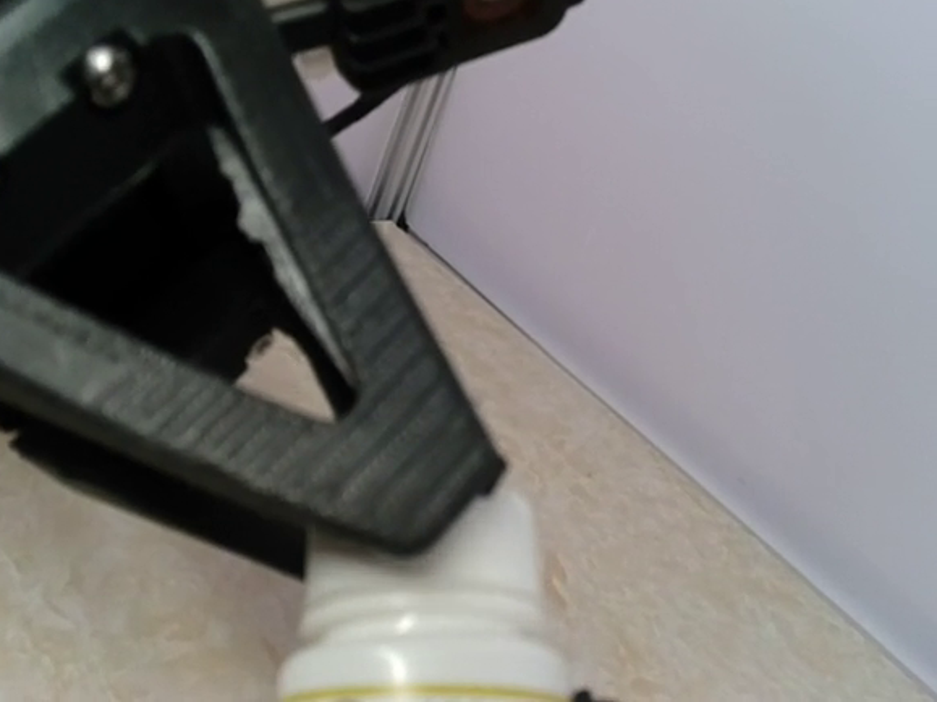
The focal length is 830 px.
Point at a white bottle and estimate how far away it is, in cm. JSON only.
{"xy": [442, 625], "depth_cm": 7.8}
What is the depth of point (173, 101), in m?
0.097
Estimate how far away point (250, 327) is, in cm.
14.3
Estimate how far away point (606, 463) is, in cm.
65.0
